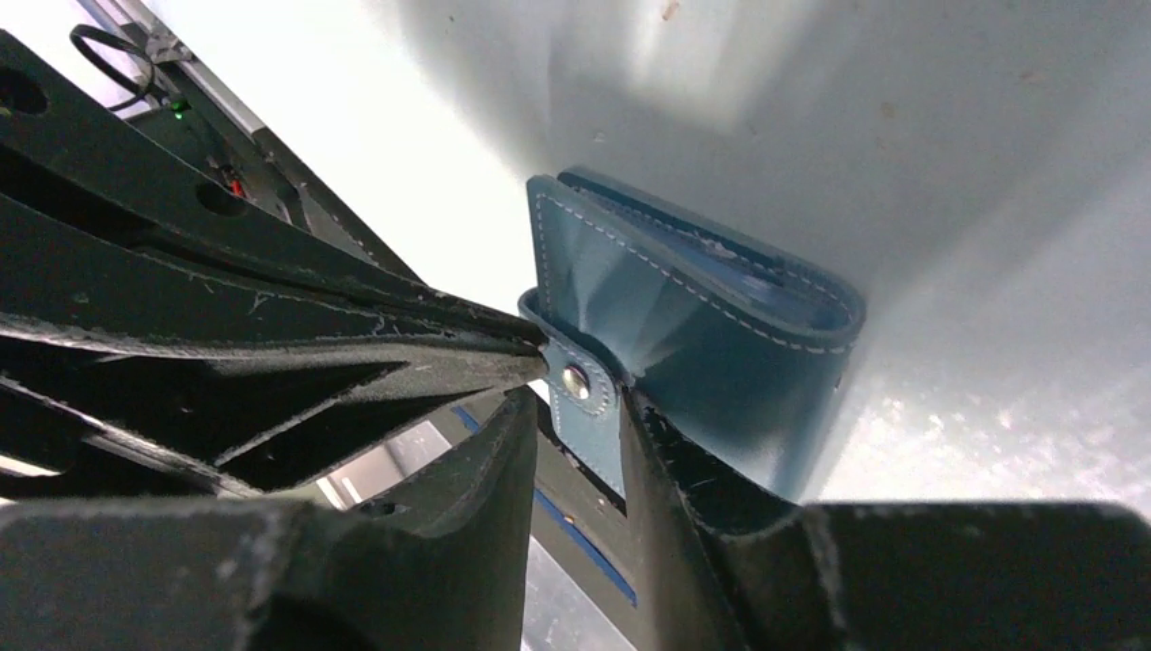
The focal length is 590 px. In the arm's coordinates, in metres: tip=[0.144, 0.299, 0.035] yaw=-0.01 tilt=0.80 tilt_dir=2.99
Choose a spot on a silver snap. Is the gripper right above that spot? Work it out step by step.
Silver snap: at (577, 385)
Going straight down, the gripper lands at: (587, 388)
Offset right in the picture: about -0.004 m
Offset up in the picture: about -0.002 m
Picture right, in the arm's axes = (cos(yaw), sin(yaw)) = (cos(-0.01), sin(-0.01)) = (1.000, -0.010)
Picture up, in the arm's axes = (-sin(yaw), cos(yaw)) = (0.010, 1.000)
Move = offset right * picture right + offset up * picture up = -0.004 * (1.000, -0.010) + (-0.002) * (0.010, 1.000) = (-0.004, -0.002) m
New position = tip + move = (0.144, 0.299) + (-0.004, -0.002) = (0.140, 0.297) m
Distance to move = sqrt((-0.004)^2 + (-0.002)^2) = 0.004 m
Lined up (within 0.02 m)? 0.004 < 0.02, so yes
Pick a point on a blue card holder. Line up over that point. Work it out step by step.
Blue card holder: at (682, 312)
Going straight down, the gripper lands at: (587, 388)
Offset right in the picture: about 0.022 m
Offset up in the picture: about 0.039 m
Picture right, in the arm's axes = (cos(yaw), sin(yaw)) = (cos(-0.01), sin(-0.01)) = (1.000, -0.010)
Picture up, in the arm's axes = (-sin(yaw), cos(yaw)) = (0.010, 1.000)
Move = offset right * picture right + offset up * picture up = 0.022 * (1.000, -0.010) + 0.039 * (0.010, 1.000) = (0.022, 0.039) m
New position = tip + move = (0.144, 0.299) + (0.022, 0.039) = (0.166, 0.338) m
Distance to move = sqrt(0.022^2 + 0.039^2) = 0.045 m
Lined up already (within 0.02 m)? 0.045 >= 0.02, so no
